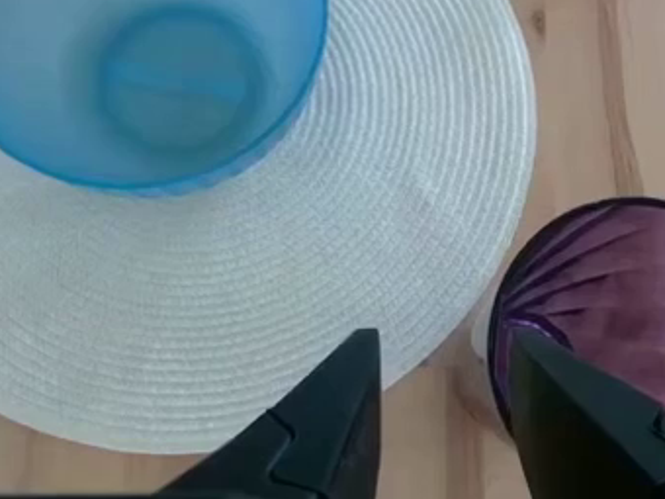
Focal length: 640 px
Q1. The purple cup at column 648, row 316 vs pixel column 337, row 368: is the first one nearer the camera?
A1. No

Q2. Please tell me the depth of pixel column 63, row 53 as seen from the camera. Reply in plain English.
A2. Approximately 34.7 centimeters.

Q3. Who's closer to the camera, pixel column 81, row 431 or pixel column 345, row 478? Reply in plain English.
A3. It's pixel column 345, row 478.

Q4. Estimate the distance from the camera to pixel column 595, row 141. Reply in plain English.
A4. I'd say 34.4 centimeters.

Q5. At what distance from the camera does pixel column 347, row 394 appear? Reply in plain English.
A5. 7.9 centimeters or so.

